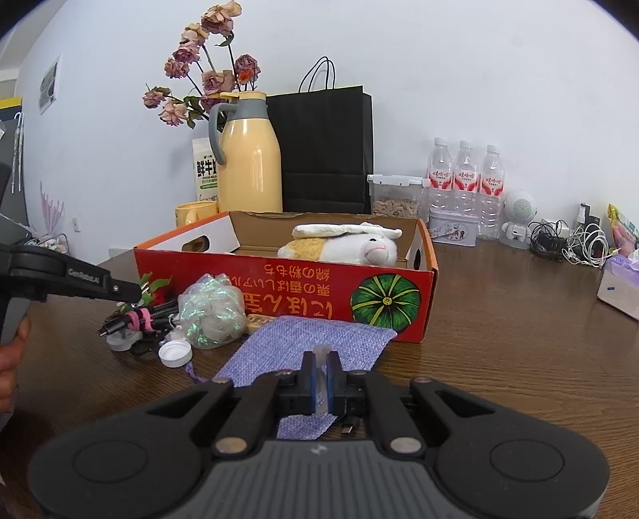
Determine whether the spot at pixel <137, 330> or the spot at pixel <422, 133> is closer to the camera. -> The spot at pixel <137, 330>.
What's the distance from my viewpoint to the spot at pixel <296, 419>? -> 17.5cm.
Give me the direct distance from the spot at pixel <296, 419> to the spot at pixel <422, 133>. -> 68.8cm.
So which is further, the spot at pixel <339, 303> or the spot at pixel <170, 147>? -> The spot at pixel <170, 147>.
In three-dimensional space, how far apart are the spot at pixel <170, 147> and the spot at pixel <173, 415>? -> 107.5cm.
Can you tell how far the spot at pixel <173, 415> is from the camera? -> 6.8cm.
